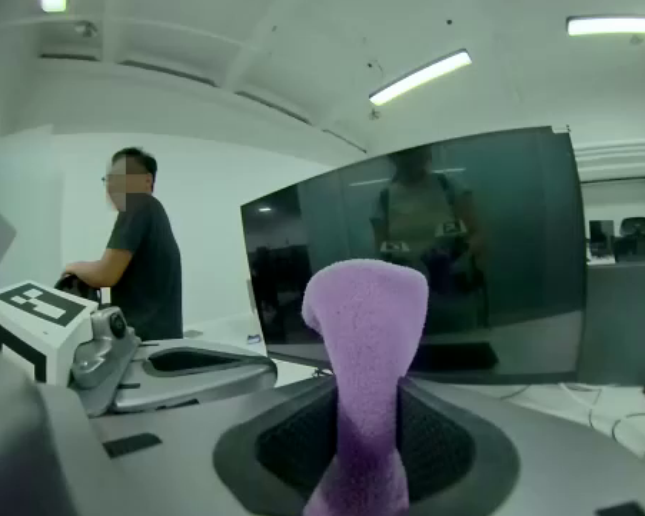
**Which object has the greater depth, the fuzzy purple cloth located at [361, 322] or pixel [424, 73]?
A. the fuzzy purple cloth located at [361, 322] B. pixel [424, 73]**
B.

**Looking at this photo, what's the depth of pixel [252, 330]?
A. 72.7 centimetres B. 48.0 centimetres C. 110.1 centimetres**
C.

